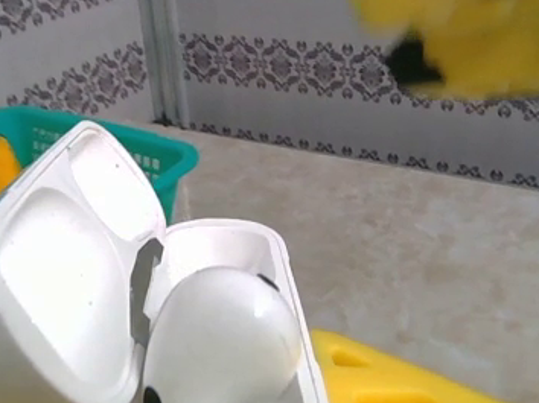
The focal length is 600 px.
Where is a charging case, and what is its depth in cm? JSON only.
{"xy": [46, 292], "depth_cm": 5.6}
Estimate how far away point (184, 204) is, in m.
0.613
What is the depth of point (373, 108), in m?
0.724
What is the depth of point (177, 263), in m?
0.088
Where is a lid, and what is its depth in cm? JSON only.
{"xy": [79, 221], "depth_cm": 7.1}
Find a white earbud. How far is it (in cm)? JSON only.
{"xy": [224, 341], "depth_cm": 6.0}
